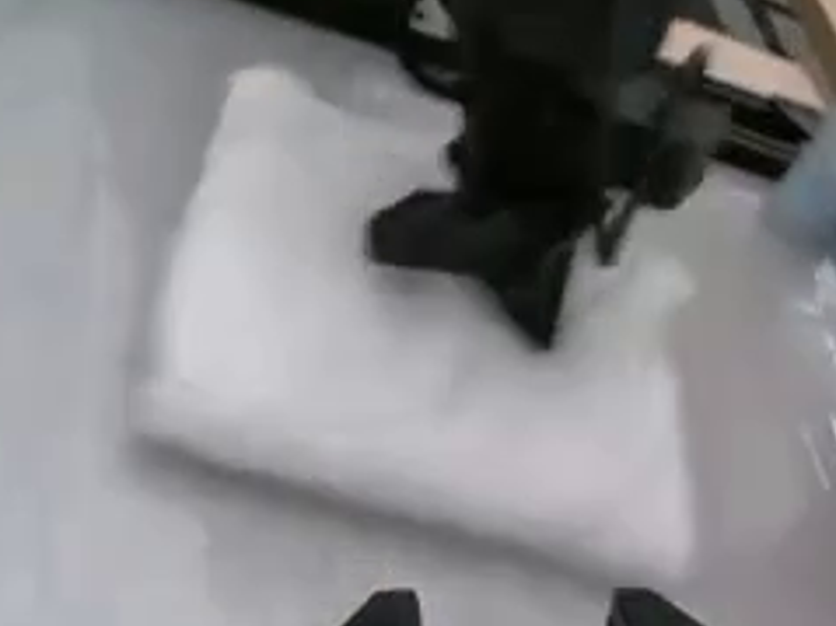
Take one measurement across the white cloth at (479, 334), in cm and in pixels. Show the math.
True span ≈ 26.5 cm
Edges: (178, 247), (678, 392)
Apparent span = √((678 - 178)² + (392 - 247)²) = 521 px
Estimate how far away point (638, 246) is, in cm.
66.6
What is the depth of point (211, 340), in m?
0.494
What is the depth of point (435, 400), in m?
0.524
